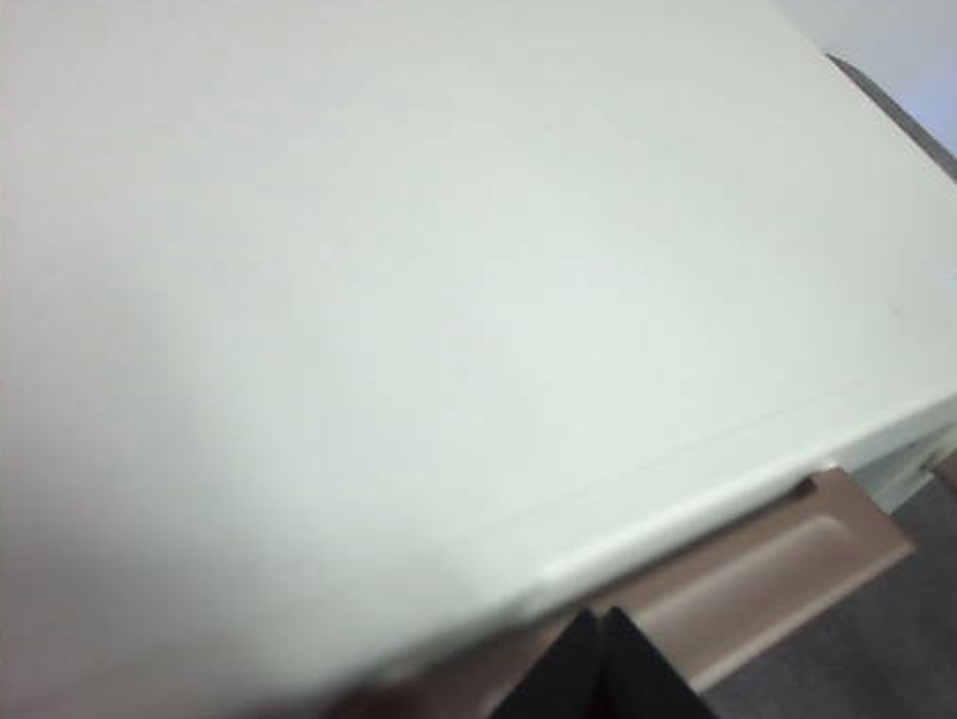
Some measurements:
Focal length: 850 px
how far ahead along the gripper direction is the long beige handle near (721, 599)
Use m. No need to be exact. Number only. 0.04
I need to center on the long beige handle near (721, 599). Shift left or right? right
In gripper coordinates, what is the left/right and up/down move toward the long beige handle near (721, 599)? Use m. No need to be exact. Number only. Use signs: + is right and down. (0.02, 0.02)
